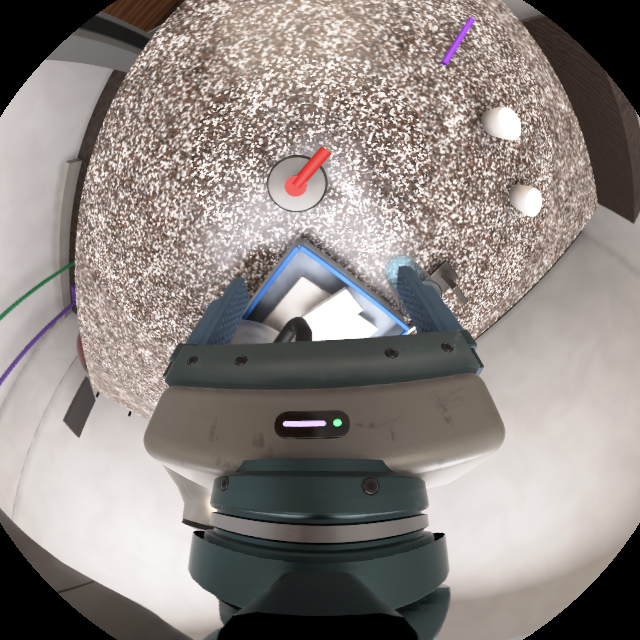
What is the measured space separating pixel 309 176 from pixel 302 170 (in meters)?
0.01

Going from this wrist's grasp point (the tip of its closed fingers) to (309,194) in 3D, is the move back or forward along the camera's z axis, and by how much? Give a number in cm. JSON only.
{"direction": "forward", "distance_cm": 11.3}

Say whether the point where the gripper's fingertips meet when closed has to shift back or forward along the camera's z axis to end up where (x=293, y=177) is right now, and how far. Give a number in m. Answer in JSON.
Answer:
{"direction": "forward", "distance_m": 0.077}

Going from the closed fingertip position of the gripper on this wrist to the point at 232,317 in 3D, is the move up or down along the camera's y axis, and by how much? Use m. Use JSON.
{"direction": "down", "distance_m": 0.026}

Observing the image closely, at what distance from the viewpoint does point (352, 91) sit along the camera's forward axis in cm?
19.2

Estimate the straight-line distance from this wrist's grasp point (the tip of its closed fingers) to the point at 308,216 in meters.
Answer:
0.20

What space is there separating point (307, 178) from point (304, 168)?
13 millimetres

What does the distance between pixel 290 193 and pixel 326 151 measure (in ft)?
0.23

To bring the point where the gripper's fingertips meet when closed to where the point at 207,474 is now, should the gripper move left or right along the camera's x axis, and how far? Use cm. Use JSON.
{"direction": "left", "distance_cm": 3.2}

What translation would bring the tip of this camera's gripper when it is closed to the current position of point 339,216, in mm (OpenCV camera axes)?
(28, -126, 151)

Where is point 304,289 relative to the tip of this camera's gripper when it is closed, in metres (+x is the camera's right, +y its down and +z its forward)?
(-0.025, -0.021, 0.199)

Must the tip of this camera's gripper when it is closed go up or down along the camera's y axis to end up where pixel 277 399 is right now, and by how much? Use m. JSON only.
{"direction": "down", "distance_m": 0.049}

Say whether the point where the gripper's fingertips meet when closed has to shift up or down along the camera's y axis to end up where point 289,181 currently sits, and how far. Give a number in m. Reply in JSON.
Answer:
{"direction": "up", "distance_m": 0.142}

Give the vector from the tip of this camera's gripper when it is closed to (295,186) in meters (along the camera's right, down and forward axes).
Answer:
(-0.031, -0.137, 0.085)

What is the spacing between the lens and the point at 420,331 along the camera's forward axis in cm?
12.0

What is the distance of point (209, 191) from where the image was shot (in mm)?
272

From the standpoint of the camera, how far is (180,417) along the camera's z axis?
55 mm

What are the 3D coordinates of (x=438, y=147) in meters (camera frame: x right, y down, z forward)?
(0.175, -0.255, 0.237)

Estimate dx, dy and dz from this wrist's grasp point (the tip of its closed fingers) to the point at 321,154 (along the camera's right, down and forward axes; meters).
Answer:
(0.001, -0.167, 0.058)

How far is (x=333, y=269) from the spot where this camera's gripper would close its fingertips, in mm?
168
